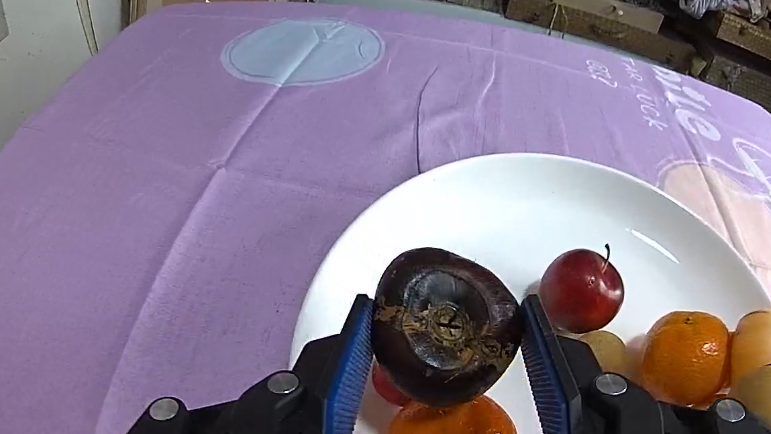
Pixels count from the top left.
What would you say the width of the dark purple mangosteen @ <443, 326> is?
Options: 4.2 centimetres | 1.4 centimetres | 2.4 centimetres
4.2 centimetres
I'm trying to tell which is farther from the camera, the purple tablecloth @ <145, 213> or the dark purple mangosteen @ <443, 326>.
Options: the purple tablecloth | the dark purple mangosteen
the purple tablecloth
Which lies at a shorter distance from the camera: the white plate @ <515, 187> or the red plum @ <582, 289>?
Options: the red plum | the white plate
the red plum
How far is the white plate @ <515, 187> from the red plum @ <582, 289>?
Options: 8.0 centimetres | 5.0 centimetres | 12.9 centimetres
8.0 centimetres
